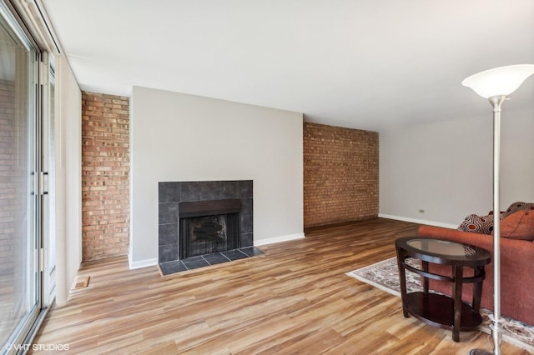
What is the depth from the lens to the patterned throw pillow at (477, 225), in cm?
236.3
